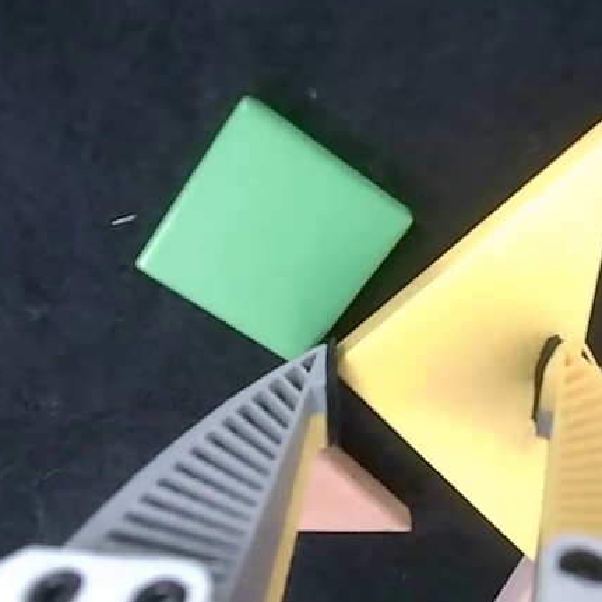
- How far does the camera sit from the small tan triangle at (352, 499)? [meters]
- Depth: 0.131 m.
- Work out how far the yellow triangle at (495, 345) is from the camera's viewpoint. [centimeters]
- About 11.8 cm.
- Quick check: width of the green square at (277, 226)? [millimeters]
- Somewhere near 35 mm.
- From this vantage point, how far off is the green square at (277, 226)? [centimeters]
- 11.0 cm from the camera.
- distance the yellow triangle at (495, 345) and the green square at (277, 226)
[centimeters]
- About 4.6 cm.
